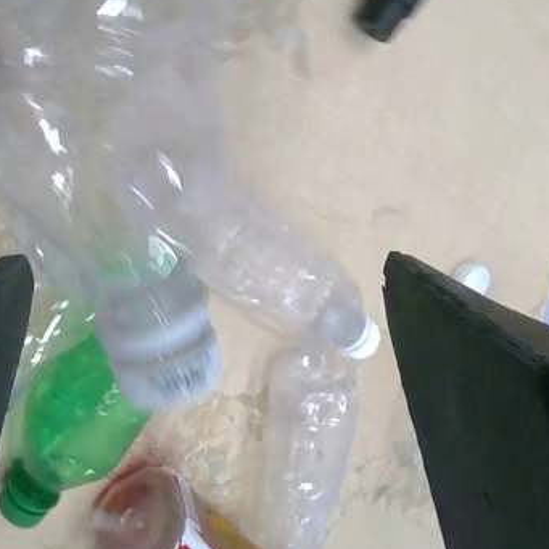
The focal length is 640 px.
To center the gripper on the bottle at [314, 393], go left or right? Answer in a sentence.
The answer is right.
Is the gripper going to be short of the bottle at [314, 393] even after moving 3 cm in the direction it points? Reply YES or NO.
YES.
